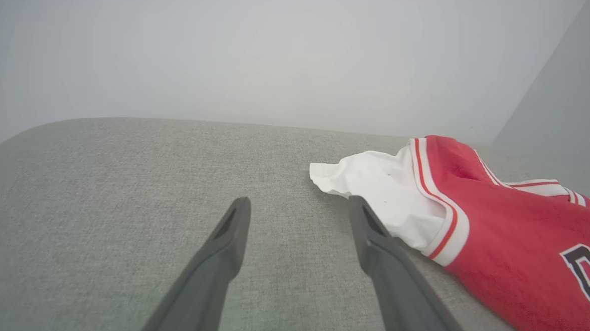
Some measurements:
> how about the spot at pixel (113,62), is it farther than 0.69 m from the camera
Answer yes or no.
No
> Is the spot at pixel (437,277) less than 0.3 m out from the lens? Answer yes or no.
Yes
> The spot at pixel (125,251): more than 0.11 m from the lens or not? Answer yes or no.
Yes
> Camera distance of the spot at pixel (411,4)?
0.448 m
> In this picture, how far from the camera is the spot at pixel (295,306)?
0.159 m
